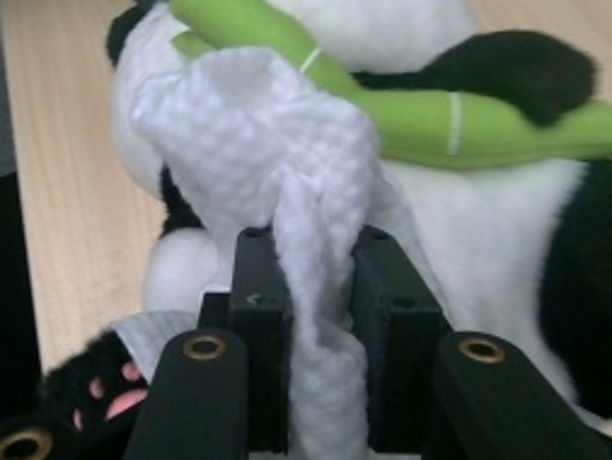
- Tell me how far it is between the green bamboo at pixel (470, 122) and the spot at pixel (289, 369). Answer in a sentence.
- A string stretched from the green bamboo at pixel (470, 122) to the spot at pixel (289, 369) would measure 3.4 in.
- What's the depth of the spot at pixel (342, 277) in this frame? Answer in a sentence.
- The estimated depth of the spot at pixel (342, 277) from the camera is 3.7 in.
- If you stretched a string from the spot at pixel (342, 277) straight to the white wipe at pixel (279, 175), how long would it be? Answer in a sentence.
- The Euclidean distance from the spot at pixel (342, 277) to the white wipe at pixel (279, 175) measures 0.9 in.
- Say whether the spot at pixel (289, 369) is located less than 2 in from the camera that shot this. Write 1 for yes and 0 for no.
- 0
